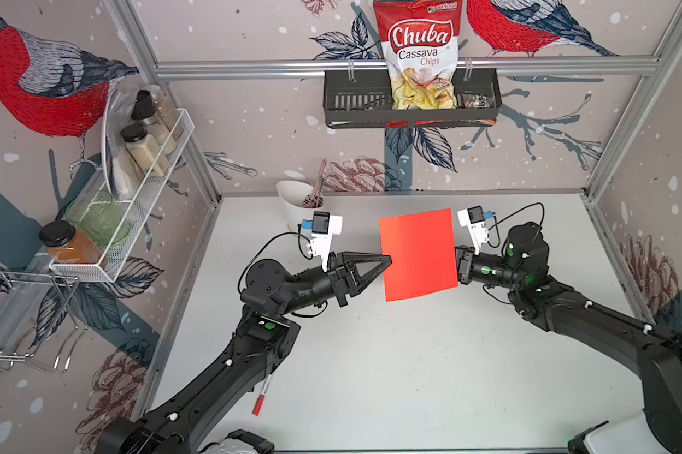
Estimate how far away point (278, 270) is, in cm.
57.2
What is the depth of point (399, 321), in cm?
95.9
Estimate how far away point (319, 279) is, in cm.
63.2
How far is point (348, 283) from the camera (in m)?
0.640
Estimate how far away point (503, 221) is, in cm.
74.6
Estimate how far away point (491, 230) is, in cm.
75.7
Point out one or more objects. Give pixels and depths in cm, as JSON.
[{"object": "wooden utensil in cup", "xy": [311, 201], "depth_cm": 110.9}]
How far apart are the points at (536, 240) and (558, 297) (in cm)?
9.8
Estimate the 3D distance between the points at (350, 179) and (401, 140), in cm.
20.9
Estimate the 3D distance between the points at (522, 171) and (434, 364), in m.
0.676
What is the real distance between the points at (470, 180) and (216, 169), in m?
0.784
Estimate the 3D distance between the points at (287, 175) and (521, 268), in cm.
80.6
